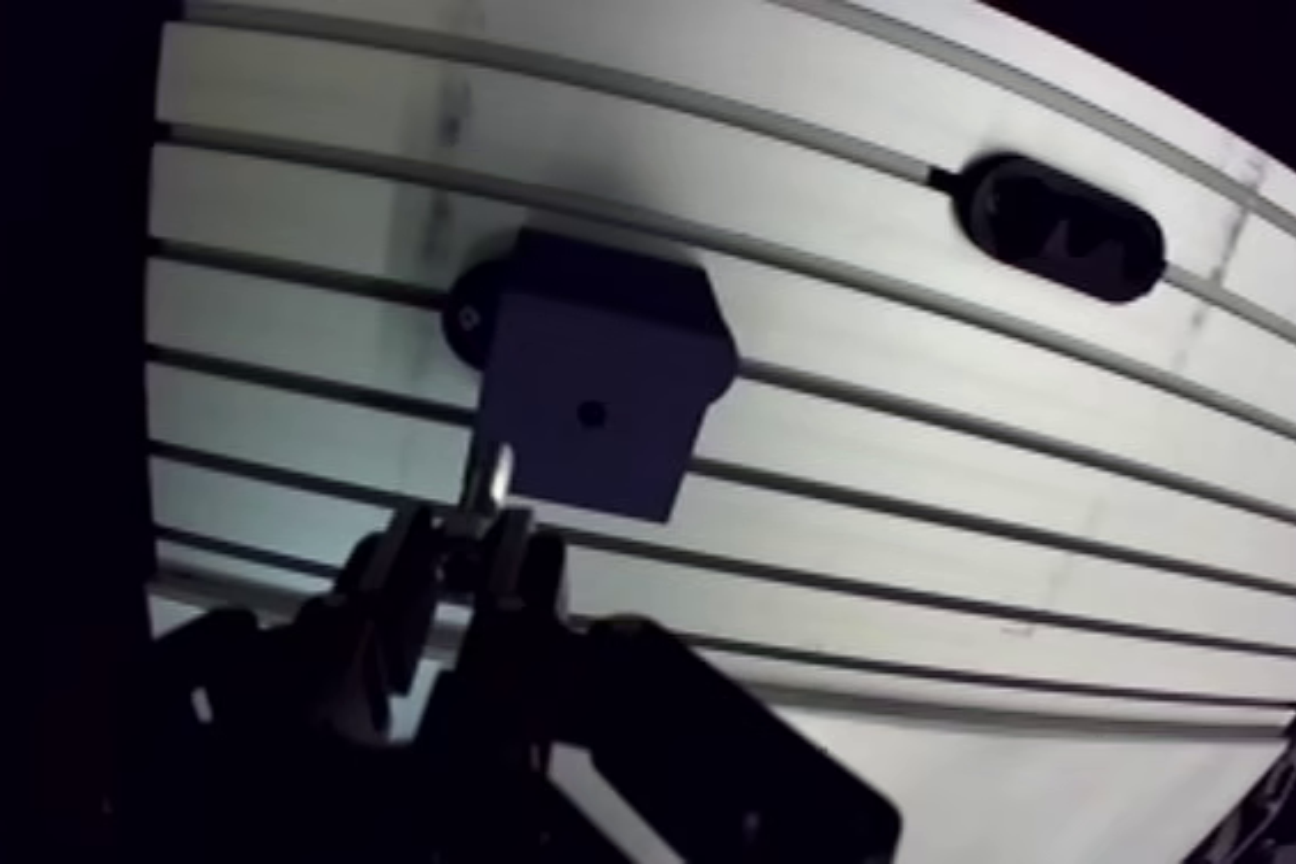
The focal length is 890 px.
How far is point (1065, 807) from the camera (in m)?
0.531
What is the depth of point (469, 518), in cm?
17.4
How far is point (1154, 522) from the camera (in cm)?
41.4
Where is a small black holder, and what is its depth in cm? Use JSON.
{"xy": [587, 325], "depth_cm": 27.5}
